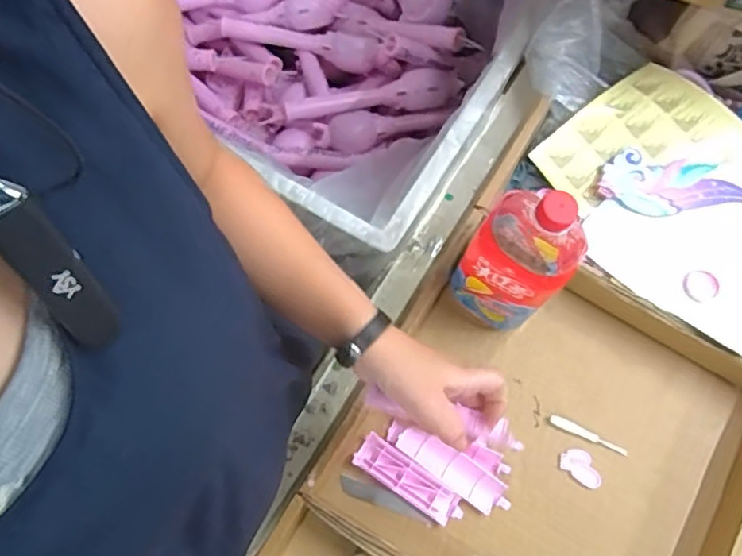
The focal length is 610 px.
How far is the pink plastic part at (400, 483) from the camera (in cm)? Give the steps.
Edges: (361, 445), (458, 518)
Actual span parallel to the image plane ≈ 12.1 cm
Span in the image = √((458 − 361)² + (518 − 445)²) = 121 px
Depth = focal length × actual span / span in the image = 610 × 12.1 / 121 = 61.0 cm
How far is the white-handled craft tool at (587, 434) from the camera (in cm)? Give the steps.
Edges: (548, 418), (627, 452)
Actual span parallel to the image plane ≈ 9.0 cm
Span in the image = √((627 − 548)² + (452 − 418)²) = 86 px
Depth = focal length × actual span / span in the image = 610 × 9.0 / 86 = 63.8 cm
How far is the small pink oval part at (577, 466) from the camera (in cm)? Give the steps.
Edges: (560, 453), (601, 485)
Actual span parallel to the image plane ≈ 5.3 cm
Span in the image = √((601 − 560)² + (485 − 453)²) = 52 px
Depth = focal length × actual span / span in the image = 610 × 5.3 / 52 = 62.2 cm
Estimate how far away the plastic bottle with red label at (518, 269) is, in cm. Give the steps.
Edges: (568, 193), (475, 317)
Actual span parallel to the image plane ≈ 14.8 cm
Span in the image = √((568 − 475)² + (317 − 193)²) = 155 px
Depth = focal length × actual span / span in the image = 610 × 14.8 / 155 = 58.2 cm
